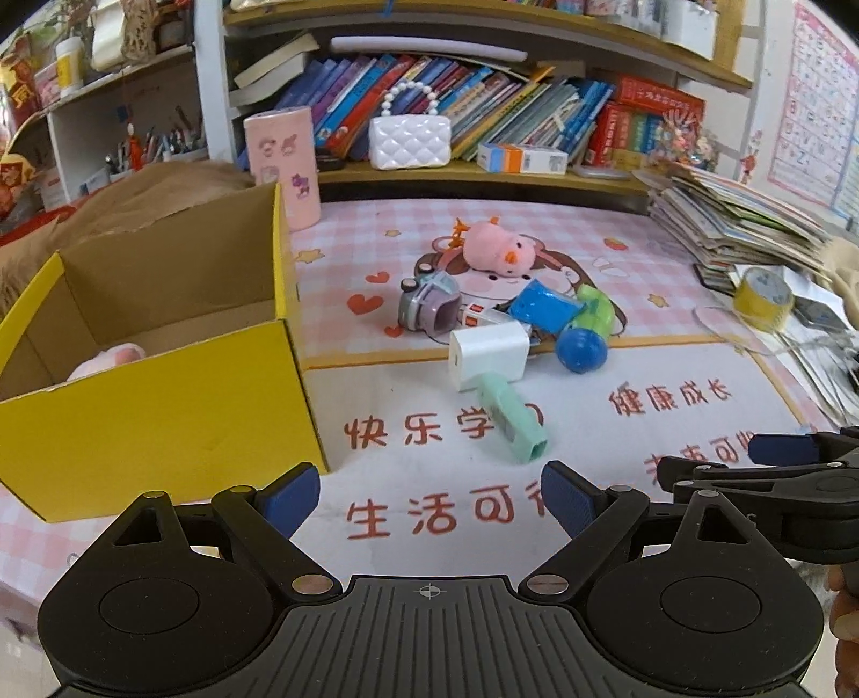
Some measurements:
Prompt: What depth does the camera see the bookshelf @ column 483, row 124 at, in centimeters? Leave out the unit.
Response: 58.1

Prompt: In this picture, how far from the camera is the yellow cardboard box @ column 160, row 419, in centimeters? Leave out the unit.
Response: 16.2

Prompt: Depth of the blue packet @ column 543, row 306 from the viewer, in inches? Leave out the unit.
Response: 11.6

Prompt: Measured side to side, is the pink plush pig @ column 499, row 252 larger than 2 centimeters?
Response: Yep.

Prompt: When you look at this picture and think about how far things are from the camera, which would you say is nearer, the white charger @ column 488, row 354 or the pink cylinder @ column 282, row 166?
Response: white charger

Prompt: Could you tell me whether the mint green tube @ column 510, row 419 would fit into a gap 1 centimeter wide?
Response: Nope.

